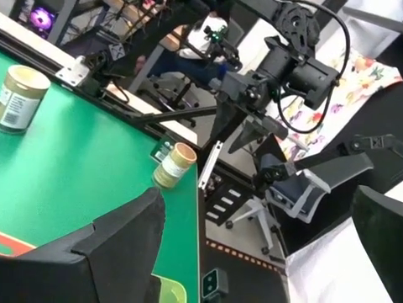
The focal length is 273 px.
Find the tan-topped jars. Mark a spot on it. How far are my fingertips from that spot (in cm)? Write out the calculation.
Where the fingertips would meet: at (258, 201), depth ≈ 11.0 cm
Tan-topped jars: at (17, 96), depth ≈ 44.8 cm
Forward = object depth - fingertip depth = 44.8 - 11.0 = 33.8 cm
Right of the fingertips ≈ -37.1 cm
Down from the fingertips ≈ -11.5 cm
Straight-line distance = sqrt(forward^2 + right^2 + down^2) = sqrt(33.8^2 + (-37.1)^2 + (-11.5)^2) = 51.5 cm
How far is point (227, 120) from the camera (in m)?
0.542
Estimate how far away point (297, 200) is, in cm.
224.8
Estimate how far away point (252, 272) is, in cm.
205.1
